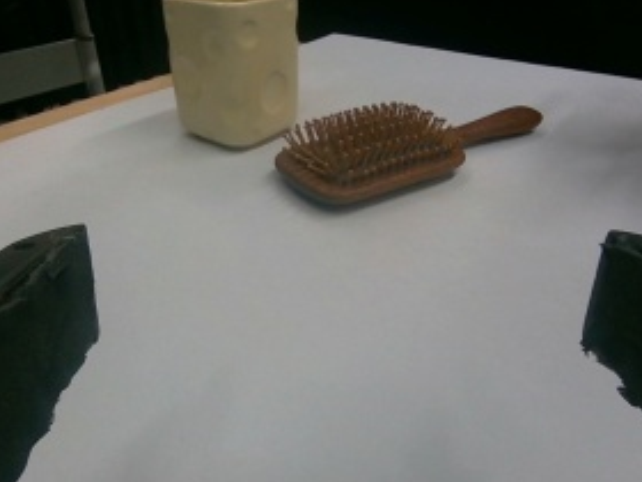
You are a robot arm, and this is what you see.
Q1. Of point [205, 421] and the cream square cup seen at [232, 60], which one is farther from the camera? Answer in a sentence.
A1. The cream square cup seen at [232, 60] is further away.

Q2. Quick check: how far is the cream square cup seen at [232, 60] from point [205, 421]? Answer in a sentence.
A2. It's about 25.3 cm.

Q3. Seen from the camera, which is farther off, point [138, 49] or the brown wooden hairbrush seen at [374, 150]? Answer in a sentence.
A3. I think point [138, 49].

